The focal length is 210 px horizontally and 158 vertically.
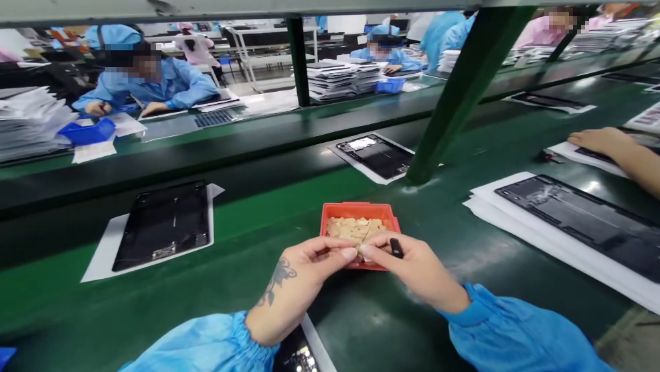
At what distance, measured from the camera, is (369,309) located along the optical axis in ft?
1.087

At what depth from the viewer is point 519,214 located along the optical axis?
0.437 m

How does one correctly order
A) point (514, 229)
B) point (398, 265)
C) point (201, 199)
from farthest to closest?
point (201, 199) > point (514, 229) > point (398, 265)

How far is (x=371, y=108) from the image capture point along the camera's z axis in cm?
111.2

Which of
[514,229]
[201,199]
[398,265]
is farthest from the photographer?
[201,199]

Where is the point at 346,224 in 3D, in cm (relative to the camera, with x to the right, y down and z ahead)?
(3.1, 9.7, 43.6)

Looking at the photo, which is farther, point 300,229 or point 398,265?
point 300,229

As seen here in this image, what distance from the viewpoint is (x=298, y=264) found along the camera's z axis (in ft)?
0.776

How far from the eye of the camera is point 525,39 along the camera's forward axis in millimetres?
1622

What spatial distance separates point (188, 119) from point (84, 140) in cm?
35.3

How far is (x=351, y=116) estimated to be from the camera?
1.103m

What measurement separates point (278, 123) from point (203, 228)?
0.729 m

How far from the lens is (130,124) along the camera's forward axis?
2.856 feet

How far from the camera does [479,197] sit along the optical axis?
1.549 feet

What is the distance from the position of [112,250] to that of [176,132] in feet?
2.035

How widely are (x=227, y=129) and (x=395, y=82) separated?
916 mm

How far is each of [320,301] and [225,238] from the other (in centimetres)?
23.1

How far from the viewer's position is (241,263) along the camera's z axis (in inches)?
15.32

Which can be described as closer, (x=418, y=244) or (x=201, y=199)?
(x=418, y=244)

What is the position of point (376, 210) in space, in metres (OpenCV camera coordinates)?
(0.086, 0.058, 0.410)

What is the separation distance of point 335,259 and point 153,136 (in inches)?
37.67

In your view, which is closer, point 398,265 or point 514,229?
point 398,265

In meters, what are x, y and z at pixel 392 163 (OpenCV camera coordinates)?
(0.179, -0.088, 0.606)
